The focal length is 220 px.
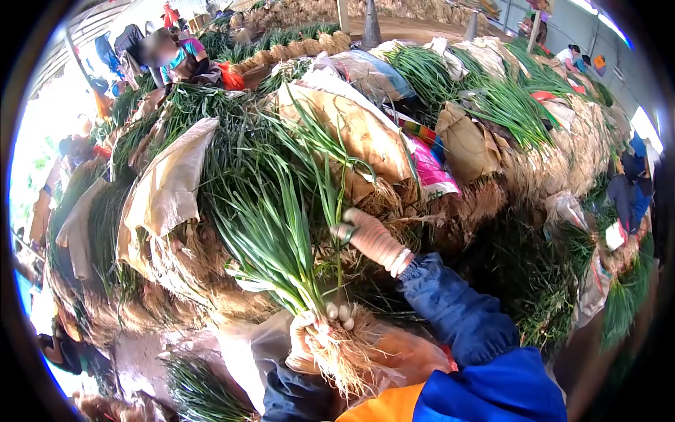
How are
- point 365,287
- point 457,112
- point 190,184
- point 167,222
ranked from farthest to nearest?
point 457,112, point 365,287, point 190,184, point 167,222

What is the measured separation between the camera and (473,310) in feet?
0.870

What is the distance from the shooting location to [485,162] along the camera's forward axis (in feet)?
1.891

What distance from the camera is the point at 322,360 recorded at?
0.263m

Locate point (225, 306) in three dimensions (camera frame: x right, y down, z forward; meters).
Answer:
(-0.305, 0.256, 0.476)

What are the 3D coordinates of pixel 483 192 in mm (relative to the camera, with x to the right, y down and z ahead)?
(472, -58, 595)

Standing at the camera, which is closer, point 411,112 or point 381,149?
point 381,149

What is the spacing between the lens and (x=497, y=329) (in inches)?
8.30

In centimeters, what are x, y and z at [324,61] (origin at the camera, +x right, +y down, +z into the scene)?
(-6.7, -64.7, 78.1)

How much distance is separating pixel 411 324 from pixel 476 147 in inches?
24.01

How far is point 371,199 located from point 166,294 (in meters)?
0.739

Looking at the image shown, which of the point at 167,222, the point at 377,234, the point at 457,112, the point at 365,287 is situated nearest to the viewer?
the point at 377,234

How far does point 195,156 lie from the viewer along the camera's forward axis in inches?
19.97

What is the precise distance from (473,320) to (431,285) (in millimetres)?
92

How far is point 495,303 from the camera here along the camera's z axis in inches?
10.15

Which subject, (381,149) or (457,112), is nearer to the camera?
(381,149)

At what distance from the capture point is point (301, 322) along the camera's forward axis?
30.2cm

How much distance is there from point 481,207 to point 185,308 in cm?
109.1

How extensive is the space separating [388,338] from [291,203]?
1.136 ft

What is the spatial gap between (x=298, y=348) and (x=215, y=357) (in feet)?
2.169

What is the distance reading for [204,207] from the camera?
1.562ft

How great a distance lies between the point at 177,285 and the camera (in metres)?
0.423
